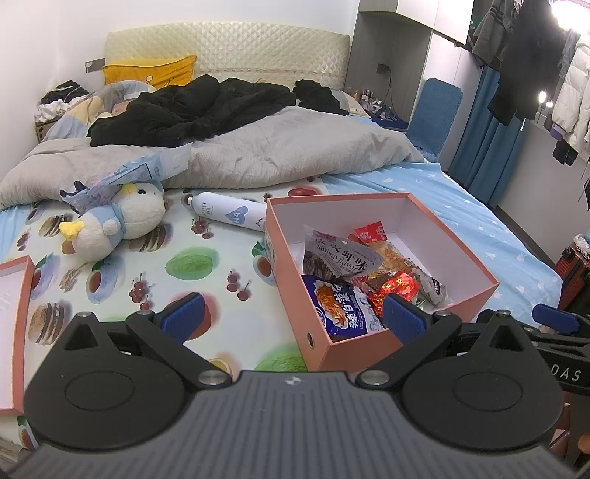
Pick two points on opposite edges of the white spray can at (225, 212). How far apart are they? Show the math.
Actual size ≈ 5.7 cm
Edge pixels: (223, 222), (229, 196)
Size in the image = sqrt((229 - 223)^2 + (222 - 196)^2) = 27 px
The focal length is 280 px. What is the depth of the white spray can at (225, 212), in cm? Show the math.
Distance from the camera = focal length * actual size / size in the image = 280 * 5.7 / 27 = 59.1 cm
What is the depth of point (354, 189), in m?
0.805
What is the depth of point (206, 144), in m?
0.745
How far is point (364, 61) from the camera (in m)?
1.913
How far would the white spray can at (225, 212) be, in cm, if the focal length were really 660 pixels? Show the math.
Distance from the camera = focal length * actual size / size in the image = 660 * 5.7 / 27 = 139.3 cm
